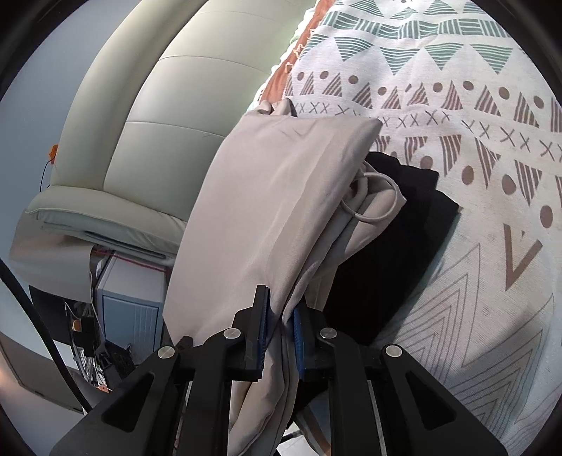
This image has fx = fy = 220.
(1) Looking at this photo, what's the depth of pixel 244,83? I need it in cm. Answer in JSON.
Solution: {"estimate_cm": 44.5}
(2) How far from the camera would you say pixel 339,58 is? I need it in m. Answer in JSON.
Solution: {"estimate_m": 0.244}
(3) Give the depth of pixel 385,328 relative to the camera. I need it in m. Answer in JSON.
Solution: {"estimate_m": 0.168}
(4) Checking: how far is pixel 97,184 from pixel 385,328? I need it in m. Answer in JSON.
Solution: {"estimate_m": 0.776}
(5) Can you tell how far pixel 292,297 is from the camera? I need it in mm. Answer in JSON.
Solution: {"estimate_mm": 100}
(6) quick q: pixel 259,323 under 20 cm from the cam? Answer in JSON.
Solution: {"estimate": true}
